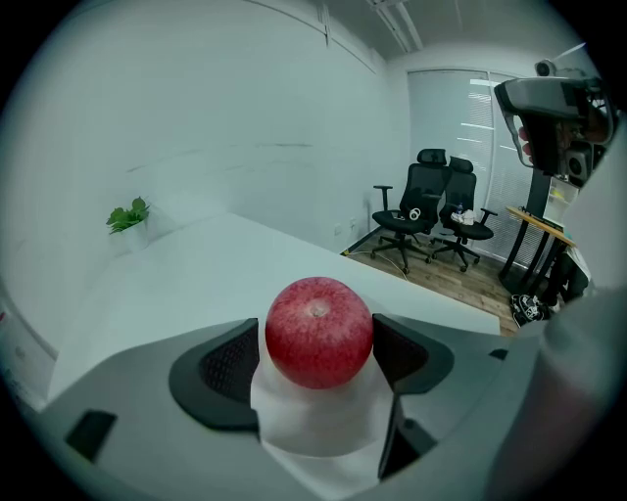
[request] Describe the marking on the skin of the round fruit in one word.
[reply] Speckled
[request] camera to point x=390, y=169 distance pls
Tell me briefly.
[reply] Around 1.764 m.
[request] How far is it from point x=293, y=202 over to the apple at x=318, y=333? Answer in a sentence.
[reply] It's about 0.924 m.
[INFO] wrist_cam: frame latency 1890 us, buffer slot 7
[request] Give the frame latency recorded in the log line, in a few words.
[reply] 1890 us
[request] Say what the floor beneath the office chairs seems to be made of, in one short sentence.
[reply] The floor seems to be made of wood or wood-look planks.
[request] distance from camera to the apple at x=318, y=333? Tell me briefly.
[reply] Roughly 0.063 m from the viewpoint.
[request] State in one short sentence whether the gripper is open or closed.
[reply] The gripper is closed around a round red fruit.
